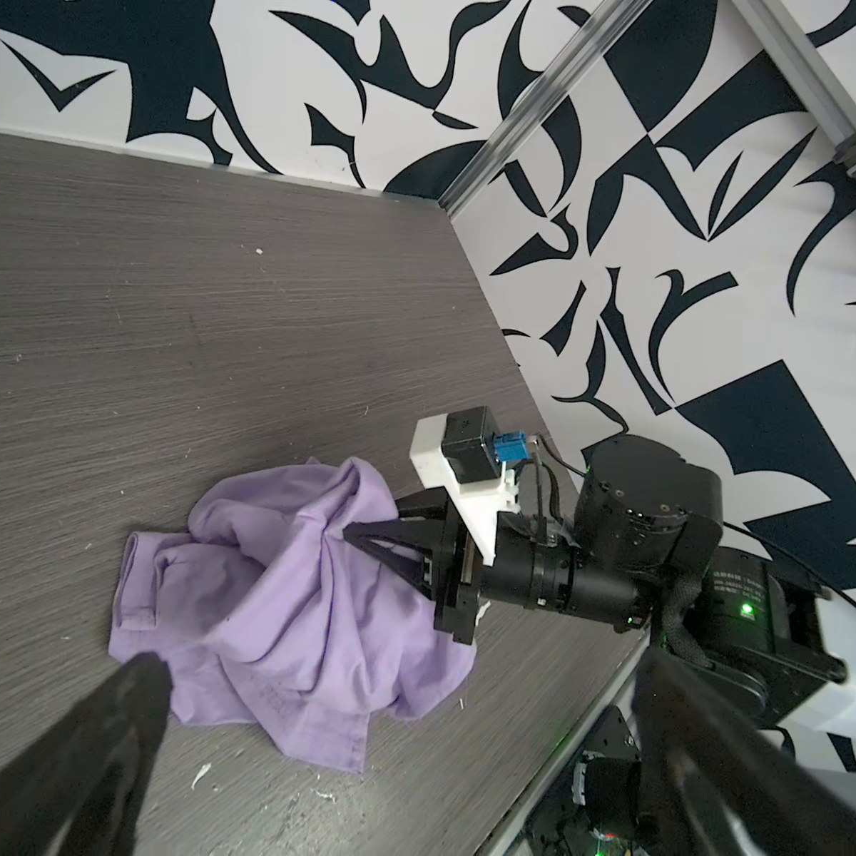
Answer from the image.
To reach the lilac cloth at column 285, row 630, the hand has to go left.
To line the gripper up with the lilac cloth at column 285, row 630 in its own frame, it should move 7 centimetres to the left and 17 centimetres down.
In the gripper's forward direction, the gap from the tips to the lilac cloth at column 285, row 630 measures 15 centimetres.
